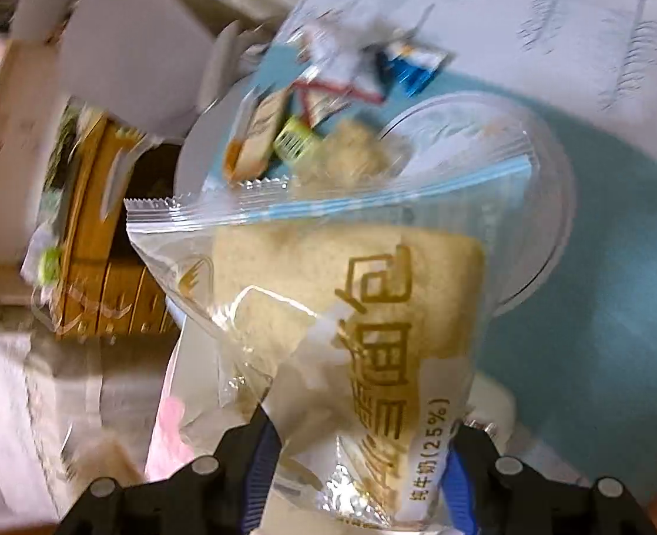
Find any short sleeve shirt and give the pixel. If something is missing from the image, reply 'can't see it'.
can't see it
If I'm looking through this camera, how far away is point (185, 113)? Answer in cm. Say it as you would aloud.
ninety-one centimetres
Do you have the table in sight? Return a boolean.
true
